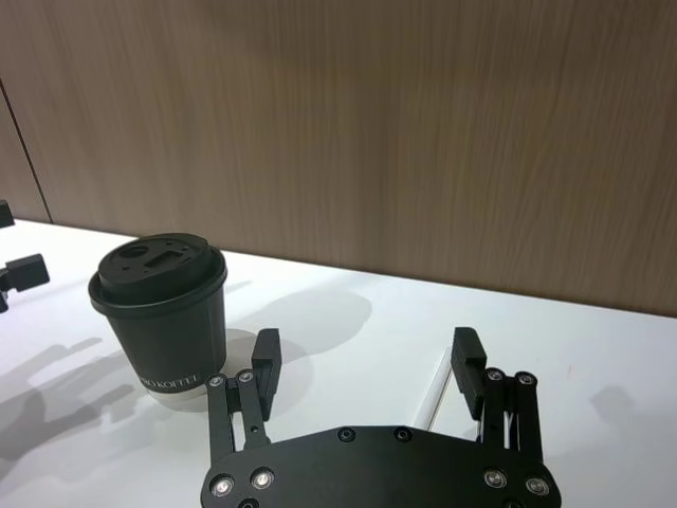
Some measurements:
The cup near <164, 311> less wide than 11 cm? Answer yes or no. Yes
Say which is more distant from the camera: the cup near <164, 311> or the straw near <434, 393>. straw
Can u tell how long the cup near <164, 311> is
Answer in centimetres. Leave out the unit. 11.3
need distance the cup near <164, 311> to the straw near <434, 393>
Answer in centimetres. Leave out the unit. 20.1
